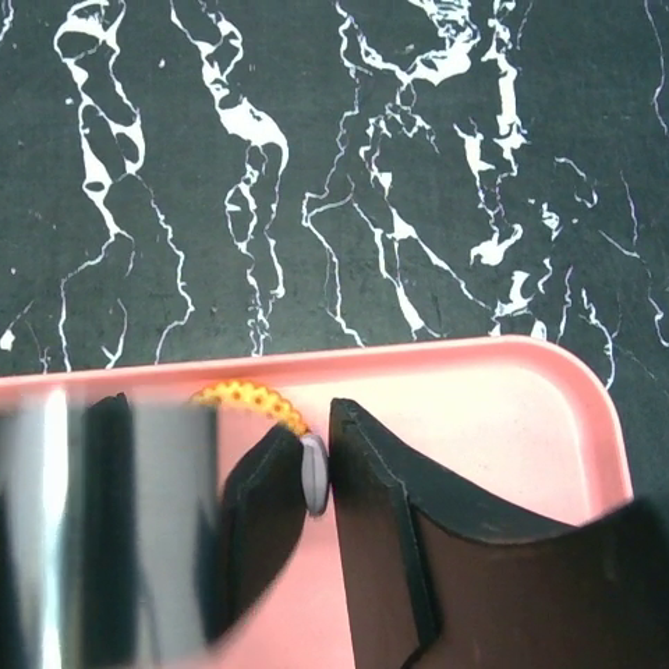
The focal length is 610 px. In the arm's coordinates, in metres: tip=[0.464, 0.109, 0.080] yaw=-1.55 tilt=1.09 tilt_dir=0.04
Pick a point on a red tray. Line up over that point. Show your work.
Red tray: at (495, 403)
Going straight down, the gripper lands at: (234, 427)
Error right in the picture ≈ 0.090 m
Error up in the picture ≈ 0.008 m
Picture right, in the arm's axes = (cos(yaw), sin(yaw)) = (cos(-1.55), sin(-1.55)) = (0.021, -1.000)
Picture up, in the arm's axes = (-sin(yaw), cos(yaw)) = (1.000, 0.021)
Move = error right × picture right + error up × picture up = 0.090 × (0.021, -1.000) + 0.008 × (1.000, 0.021) = (0.010, -0.090) m
New position = tip + move = (0.464, 0.109) + (0.010, -0.090) = (0.474, 0.019) m
Length of the move = √(0.010² + (-0.090)²) = 0.091 m
Lined up before the move (within 0.02 m)? 0.091 ≥ 0.02, so no
